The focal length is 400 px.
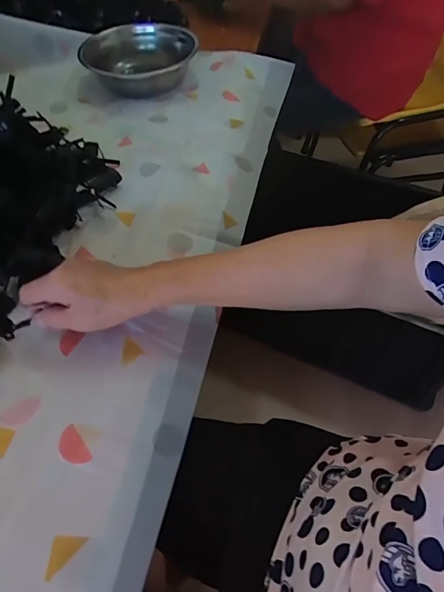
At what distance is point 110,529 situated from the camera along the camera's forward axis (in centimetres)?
31.6

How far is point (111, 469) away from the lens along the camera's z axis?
0.341 m

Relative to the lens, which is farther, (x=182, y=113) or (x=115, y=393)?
(x=182, y=113)

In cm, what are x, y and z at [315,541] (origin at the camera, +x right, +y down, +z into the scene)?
(7.4, 19.3, 31.8)

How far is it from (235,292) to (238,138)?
359 millimetres

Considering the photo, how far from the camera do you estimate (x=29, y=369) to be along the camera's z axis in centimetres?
39.6

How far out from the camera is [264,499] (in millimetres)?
484

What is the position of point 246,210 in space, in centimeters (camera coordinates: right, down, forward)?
(3.3, -11.5, 54.0)

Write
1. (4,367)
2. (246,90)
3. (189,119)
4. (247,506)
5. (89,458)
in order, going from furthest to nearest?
(246,90)
(189,119)
(247,506)
(4,367)
(89,458)

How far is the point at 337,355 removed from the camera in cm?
95.0

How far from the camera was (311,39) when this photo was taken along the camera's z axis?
0.914 metres

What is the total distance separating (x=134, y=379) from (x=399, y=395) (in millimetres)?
776

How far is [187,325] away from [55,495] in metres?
0.194

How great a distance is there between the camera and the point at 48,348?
1.347 ft

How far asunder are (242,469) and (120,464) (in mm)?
204

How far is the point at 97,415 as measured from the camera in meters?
0.365

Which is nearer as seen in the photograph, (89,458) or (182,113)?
(89,458)

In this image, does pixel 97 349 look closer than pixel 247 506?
Yes

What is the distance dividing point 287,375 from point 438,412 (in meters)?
0.346

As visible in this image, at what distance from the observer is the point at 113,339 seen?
406mm

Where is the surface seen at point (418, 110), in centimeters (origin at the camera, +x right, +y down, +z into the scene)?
(48.8, -46.1, 100.3)

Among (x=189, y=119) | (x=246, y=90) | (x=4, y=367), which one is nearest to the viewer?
(x=4, y=367)

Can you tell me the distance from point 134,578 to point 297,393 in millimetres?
714
